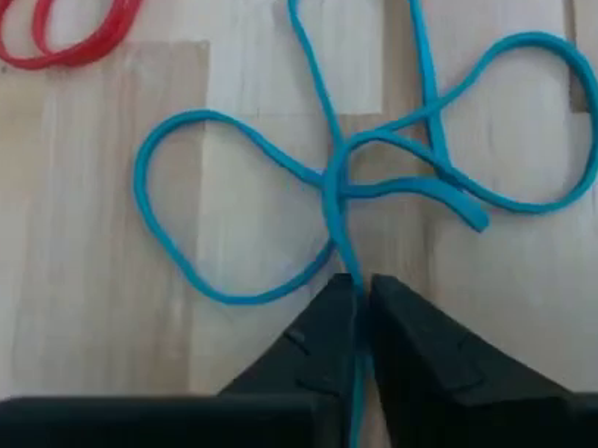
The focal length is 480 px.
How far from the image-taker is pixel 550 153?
0.321ft

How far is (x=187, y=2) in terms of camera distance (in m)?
0.11

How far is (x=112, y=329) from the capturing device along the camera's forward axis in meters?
0.11

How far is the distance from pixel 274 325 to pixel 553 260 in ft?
0.20

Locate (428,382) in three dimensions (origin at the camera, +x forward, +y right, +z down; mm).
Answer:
(67, 18, 22)

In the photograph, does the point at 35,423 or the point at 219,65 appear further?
the point at 219,65

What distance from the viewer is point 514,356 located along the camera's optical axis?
97 mm

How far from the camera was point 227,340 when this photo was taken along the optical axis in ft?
0.34

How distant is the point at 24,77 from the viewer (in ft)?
0.38

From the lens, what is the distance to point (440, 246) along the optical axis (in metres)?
0.10

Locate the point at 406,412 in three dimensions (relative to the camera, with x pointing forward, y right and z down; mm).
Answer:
(78, 18, 31)

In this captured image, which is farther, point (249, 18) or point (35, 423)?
point (249, 18)

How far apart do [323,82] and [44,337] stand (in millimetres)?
83

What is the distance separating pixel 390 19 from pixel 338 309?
65mm

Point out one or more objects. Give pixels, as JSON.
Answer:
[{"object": "blue band", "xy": [351, 268]}]

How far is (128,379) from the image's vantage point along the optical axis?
10.6cm
